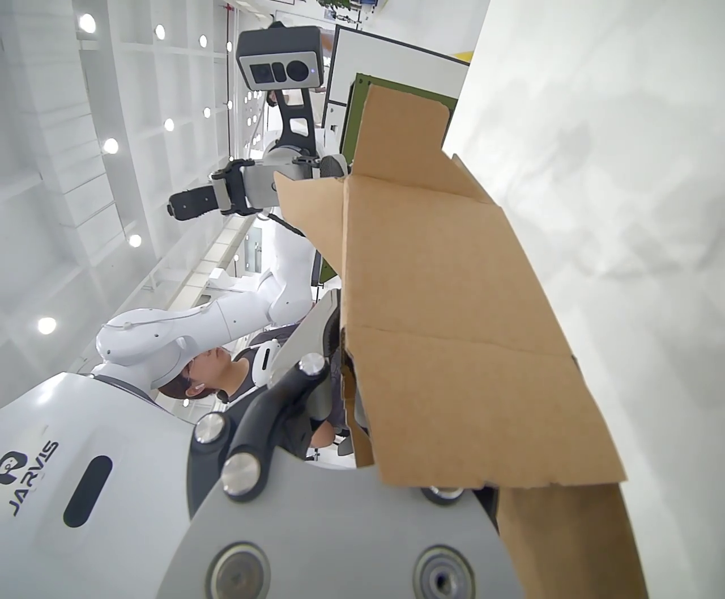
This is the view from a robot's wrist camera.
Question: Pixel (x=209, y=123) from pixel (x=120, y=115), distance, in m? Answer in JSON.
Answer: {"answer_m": 2.24}

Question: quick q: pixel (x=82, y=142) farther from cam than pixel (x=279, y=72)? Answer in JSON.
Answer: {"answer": true}

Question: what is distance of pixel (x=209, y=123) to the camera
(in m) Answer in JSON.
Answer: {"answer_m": 5.69}

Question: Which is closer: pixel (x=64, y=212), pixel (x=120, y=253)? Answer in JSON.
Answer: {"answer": "pixel (x=64, y=212)"}

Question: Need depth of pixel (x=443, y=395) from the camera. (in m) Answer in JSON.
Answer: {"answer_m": 0.07}

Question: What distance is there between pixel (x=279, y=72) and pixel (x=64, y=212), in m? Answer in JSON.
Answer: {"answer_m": 5.11}

